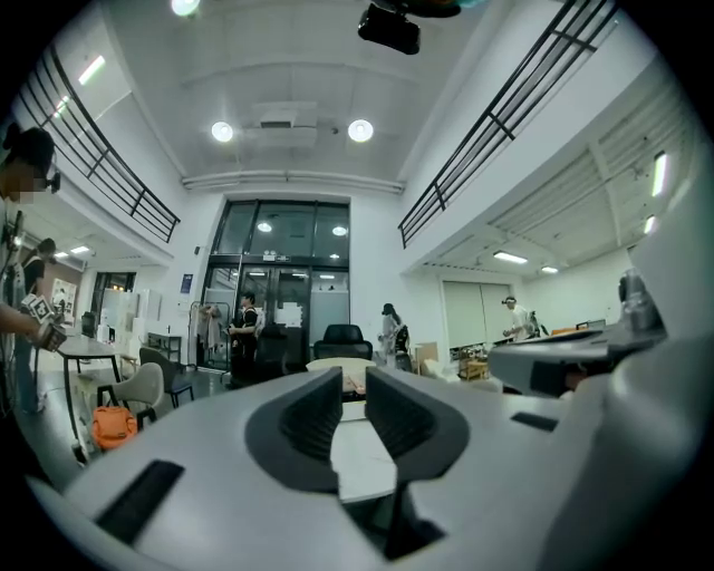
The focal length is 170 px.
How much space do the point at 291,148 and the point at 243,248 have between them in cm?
289.5

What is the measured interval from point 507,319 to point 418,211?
4464 millimetres

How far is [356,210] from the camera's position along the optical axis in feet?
13.519

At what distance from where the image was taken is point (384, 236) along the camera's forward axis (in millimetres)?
4032

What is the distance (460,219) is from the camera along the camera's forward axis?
6.764 feet

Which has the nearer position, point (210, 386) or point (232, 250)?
point (210, 386)

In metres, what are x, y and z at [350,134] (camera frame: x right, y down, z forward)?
(-0.077, -3.183, 2.832)

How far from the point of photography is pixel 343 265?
3872mm

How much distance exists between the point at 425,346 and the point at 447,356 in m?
0.742

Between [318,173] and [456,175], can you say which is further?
[318,173]

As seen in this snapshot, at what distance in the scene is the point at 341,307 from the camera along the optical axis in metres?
3.696

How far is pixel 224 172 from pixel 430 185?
16.865 ft

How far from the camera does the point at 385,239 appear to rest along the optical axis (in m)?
4.018

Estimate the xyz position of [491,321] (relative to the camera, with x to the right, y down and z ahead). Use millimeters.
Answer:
(4003, 1064, 4077)

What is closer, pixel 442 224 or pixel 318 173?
pixel 442 224

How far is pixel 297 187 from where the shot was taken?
3.903 metres

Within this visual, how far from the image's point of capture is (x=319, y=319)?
3543 millimetres

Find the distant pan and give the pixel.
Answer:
(340,364)
